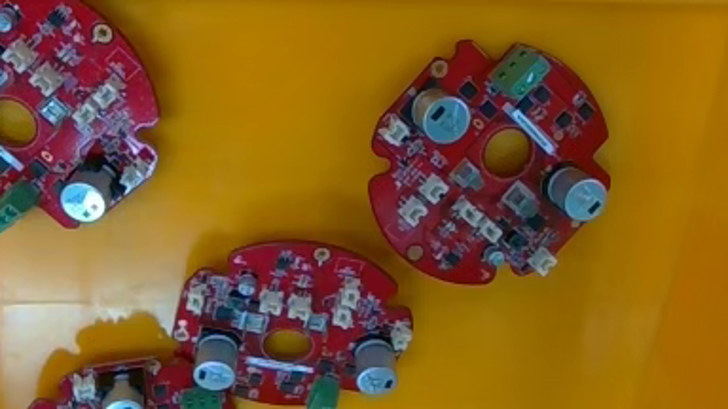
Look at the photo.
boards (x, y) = (491, 158)
